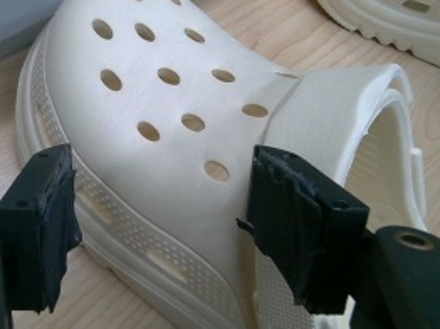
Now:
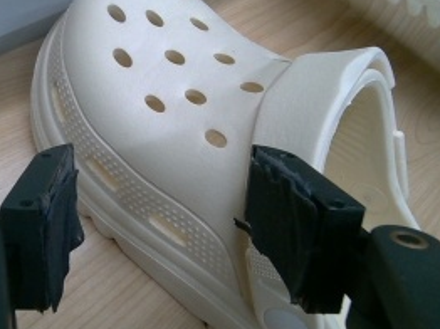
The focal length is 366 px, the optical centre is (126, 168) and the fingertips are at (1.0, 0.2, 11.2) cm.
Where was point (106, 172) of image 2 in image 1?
[99, 204]
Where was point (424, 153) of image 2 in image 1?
[435, 150]
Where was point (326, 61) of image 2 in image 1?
[340, 80]
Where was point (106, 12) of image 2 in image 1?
[91, 28]
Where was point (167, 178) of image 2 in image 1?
[164, 214]
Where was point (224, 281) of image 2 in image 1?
[230, 319]
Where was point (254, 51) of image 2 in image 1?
[256, 64]
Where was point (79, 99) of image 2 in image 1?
[65, 128]
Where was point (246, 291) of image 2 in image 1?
out of view
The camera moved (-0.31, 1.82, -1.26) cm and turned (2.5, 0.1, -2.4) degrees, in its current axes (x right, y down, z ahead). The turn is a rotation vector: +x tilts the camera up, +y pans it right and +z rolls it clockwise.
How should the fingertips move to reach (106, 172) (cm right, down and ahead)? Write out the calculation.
Match in image 1: (99, 204)
Lens distortion: small
With the camera's turn undone = (99, 204) rotated by (-2.5, -0.1, 2.4) degrees = (96, 219)
Disparity in y = 219 - 172 = 47 px
Pixels from centre = 219 - 168 = 51 px
Depth = (focal length · move down - pixels from centre · move ahead) / disparity = (366 · 1.82 - 51 · (-1.26)) / 47 = (666.12 - (-64.26)) / 47 = 730.38 / 47 = 15.5 cm
Right of the camera = (x - centre x) · depth / focal length = (106 - 126) · 15.5 / 366 = -0.8 cm
Down from the camera = (y - centre y) · depth / focal length = (172 - 168) · 15.5 / 366 = 0.2 cm
From the fingertips = (right, down, depth) - fingertips = (-0.8, 0.2, 15.5) - (1.0, 0.2, 11.2) = (-1.8, 0.0, 4.3) cm
Between the fingers? no
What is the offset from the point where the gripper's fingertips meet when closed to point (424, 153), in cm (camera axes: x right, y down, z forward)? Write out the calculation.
Match in image 1: (435, 150)
Lens distortion: small
With the camera's turn undone = (435, 150) rotated by (-2.5, -0.1, 2.4) degrees = (434, 179)
Disparity in y = 179 - 153 = 26 px
Pixels from centre = 179 - 168 = 11 px
Depth = (focal length · move down - pixels from centre · move ahead) / disparity = (366 · 1.82 - 11 · (-1.26)) / 26 = (666.12 - (-13.86)) / 26 = 679.98 / 26 = 26.2 cm
Right of the camera ≈ 21.6 cm
Down from the camera ≈ -1.0 cm
From the fingertips = (right, down, depth) - fingertips = (21.6, -1.0, 26.2) - (1.0, 0.2, 11.2) = (20.6, -1.2, 15.0) cm
Between the fingers? no
